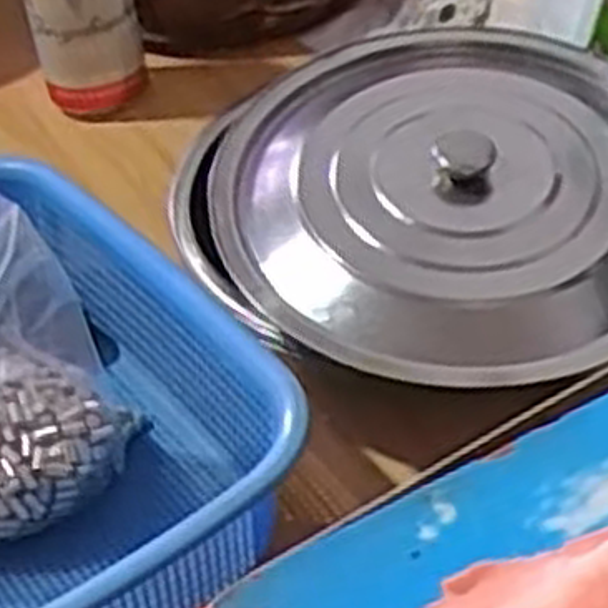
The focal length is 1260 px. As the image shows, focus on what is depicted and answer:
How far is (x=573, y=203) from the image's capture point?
0.545 metres

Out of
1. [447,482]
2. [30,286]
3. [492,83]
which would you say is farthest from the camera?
[492,83]

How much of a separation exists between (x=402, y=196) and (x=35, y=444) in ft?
0.630

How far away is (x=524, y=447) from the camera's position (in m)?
0.465

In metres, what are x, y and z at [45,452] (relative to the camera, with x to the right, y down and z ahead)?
(-0.106, 0.061, 0.519)

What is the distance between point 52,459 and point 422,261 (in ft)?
0.578

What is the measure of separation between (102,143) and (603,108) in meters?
0.335

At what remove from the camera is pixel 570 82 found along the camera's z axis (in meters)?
0.619

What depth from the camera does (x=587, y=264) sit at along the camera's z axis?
0.533m

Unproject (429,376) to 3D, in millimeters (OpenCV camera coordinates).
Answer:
(50, 29, 504)

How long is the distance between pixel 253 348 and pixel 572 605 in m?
0.201

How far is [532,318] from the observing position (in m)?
0.518

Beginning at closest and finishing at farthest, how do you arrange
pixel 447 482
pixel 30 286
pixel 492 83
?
pixel 447 482
pixel 30 286
pixel 492 83

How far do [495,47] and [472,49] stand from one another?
0.013m

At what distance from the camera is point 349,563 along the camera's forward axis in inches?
17.01

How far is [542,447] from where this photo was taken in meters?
0.462

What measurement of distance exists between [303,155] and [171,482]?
16.8 centimetres

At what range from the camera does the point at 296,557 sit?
43.4 cm

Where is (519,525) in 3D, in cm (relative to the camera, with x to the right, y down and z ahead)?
(7.4, 7.7, 43.3)

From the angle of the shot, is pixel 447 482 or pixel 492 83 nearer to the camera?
pixel 447 482

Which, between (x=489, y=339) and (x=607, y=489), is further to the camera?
(x=489, y=339)

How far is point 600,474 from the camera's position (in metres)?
0.447

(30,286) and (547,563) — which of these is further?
(30,286)
